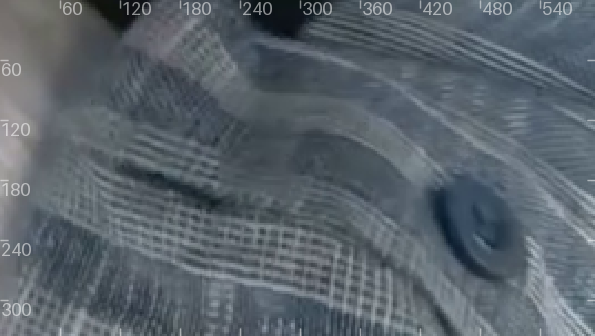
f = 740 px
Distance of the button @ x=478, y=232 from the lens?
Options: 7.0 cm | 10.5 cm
10.5 cm
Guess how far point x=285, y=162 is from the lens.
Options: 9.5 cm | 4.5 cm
9.5 cm
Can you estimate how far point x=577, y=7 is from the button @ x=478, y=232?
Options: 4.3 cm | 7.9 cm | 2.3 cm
4.3 cm
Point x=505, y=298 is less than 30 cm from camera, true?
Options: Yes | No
Yes
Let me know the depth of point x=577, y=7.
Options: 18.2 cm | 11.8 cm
11.8 cm
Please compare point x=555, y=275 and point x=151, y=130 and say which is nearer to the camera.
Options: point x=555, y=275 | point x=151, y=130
point x=151, y=130
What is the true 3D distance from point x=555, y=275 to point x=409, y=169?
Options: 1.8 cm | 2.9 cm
2.9 cm
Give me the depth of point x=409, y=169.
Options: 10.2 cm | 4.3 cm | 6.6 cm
10.2 cm
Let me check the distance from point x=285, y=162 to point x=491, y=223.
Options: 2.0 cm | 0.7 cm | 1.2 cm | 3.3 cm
3.3 cm
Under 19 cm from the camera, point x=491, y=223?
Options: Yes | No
Yes
